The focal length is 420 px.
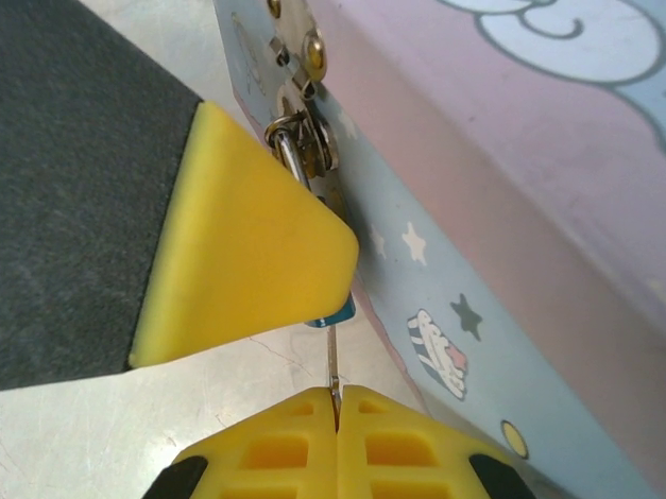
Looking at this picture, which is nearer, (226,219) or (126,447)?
(226,219)

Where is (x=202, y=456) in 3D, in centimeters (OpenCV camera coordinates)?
(-2.0, 3.2, 6.4)

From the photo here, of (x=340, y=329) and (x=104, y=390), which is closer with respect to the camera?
(x=340, y=329)

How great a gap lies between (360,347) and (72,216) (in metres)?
0.118

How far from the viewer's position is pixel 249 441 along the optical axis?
0.229 feet

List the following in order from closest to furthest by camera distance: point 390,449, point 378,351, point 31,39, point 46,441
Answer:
1. point 31,39
2. point 390,449
3. point 378,351
4. point 46,441

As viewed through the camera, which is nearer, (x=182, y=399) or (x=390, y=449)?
(x=390, y=449)

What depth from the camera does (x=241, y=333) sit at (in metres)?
0.060

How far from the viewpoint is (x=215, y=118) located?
0.165 ft

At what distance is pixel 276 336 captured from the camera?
0.537ft

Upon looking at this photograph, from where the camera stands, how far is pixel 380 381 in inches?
5.69

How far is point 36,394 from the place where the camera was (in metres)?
0.189

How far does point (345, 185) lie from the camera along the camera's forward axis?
0.293 ft

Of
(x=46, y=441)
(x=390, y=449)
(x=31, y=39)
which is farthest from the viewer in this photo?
(x=46, y=441)

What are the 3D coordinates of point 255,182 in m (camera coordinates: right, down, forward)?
(-0.010, -0.009, 0.056)

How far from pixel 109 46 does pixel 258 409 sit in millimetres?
136

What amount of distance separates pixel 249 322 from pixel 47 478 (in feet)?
0.574

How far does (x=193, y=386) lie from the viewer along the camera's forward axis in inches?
6.54

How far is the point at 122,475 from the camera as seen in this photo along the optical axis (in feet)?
0.528

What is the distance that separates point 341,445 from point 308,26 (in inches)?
2.80

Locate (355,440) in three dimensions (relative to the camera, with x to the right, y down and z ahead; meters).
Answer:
(0.004, 0.031, 0.068)

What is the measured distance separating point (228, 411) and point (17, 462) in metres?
0.105

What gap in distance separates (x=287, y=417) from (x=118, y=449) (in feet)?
0.425
